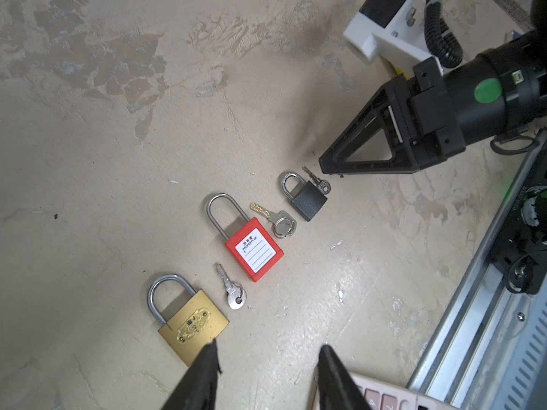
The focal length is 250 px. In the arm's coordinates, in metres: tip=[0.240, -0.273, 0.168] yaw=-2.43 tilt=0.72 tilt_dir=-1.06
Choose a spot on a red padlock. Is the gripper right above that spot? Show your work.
Red padlock: pixel (254, 248)
Where the gripper would land: (238, 313)
Error right in the image ≈ 0.012 m
Error up in the image ≈ 0.055 m
Image right, in the arm's axes = (cos(yaw), sin(yaw)) = (cos(-2.43), sin(-2.43)) = (-0.757, -0.653)
Image up, in the arm's axes = (-sin(yaw), cos(yaw)) = (0.653, -0.757)
Move = error right × image right + error up × image up = 0.012 × (-0.757, -0.653) + 0.055 × (0.653, -0.757) = (0.027, -0.049) m
Target = tip + move = (0.240, -0.273) + (0.027, -0.049) = (0.267, -0.322) m
Distance to move = √(0.027² + (-0.049)²) = 0.056 m
Lined up (within 0.02 m)? 0.056 ≥ 0.02, so no
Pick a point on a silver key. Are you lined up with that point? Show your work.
Silver key: pixel (236, 293)
Where the gripper would land: (238, 313)
Error right in the image ≈ -0.002 m
Error up in the image ≈ 0.018 m
Image right, in the arm's axes = (cos(yaw), sin(yaw)) = (cos(-2.43), sin(-2.43)) = (-0.757, -0.653)
Image up, in the arm's axes = (-sin(yaw), cos(yaw)) = (0.653, -0.757)
Move = error right × image right + error up × image up = -0.002 × (-0.757, -0.653) + 0.018 × (0.653, -0.757) = (0.013, -0.012) m
Target = tip + move = (0.240, -0.273) + (0.013, -0.012) = (0.253, -0.285) m
Distance to move = √(0.013² + (-0.012)²) = 0.018 m
Lined up (within 0.02 m)? 0.018 < 0.02, so yes
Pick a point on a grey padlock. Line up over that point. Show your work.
Grey padlock: pixel (309, 200)
Where the gripper would land: (238, 313)
Error right in the image ≈ 0.071 m
Error up in the image ≈ 0.105 m
Image right, in the arm's axes = (cos(yaw), sin(yaw)) = (cos(-2.43), sin(-2.43)) = (-0.757, -0.653)
Image up, in the arm's axes = (-sin(yaw), cos(yaw)) = (0.653, -0.757)
Move = error right × image right + error up × image up = 0.071 × (-0.757, -0.653) + 0.105 × (0.653, -0.757) = (0.015, -0.126) m
Target = tip + move = (0.240, -0.273) + (0.015, -0.126) = (0.255, -0.399) m
Distance to move = √(0.015² + (-0.126)²) = 0.127 m
Lined up already (within 0.02 m)? 0.127 ≥ 0.02, so no
